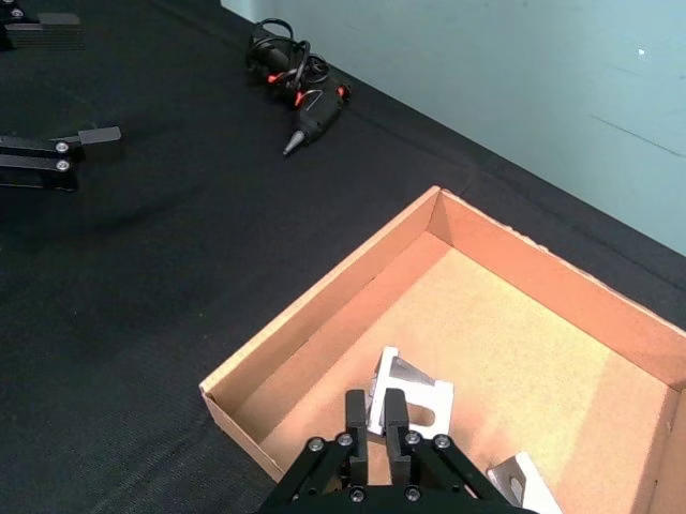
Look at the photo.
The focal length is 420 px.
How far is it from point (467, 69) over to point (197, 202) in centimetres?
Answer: 53.1
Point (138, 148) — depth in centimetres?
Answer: 34.6
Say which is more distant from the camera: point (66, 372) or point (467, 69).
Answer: point (467, 69)
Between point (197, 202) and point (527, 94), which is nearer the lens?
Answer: point (197, 202)
